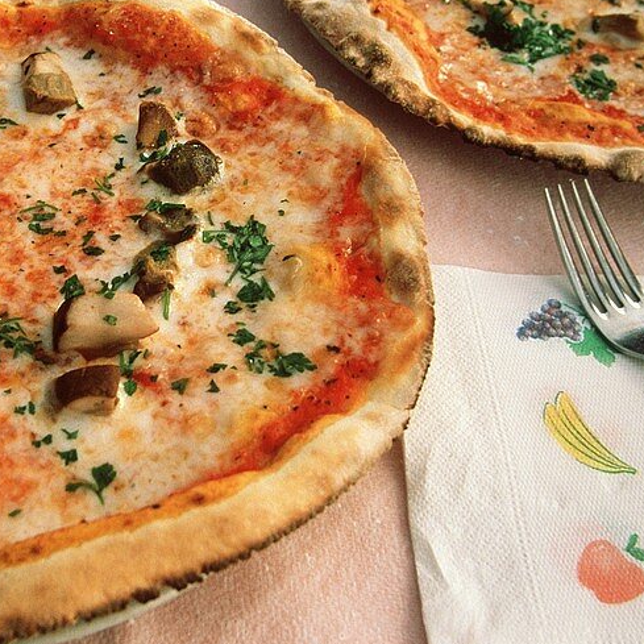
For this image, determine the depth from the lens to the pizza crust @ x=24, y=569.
~345 mm
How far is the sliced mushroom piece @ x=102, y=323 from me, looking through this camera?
~406 mm
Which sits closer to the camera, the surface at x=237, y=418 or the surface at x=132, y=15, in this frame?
the surface at x=237, y=418
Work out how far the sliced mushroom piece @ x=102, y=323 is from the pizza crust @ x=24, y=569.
~90 mm
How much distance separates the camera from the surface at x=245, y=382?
~401 mm
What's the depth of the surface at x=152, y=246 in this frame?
~441 mm
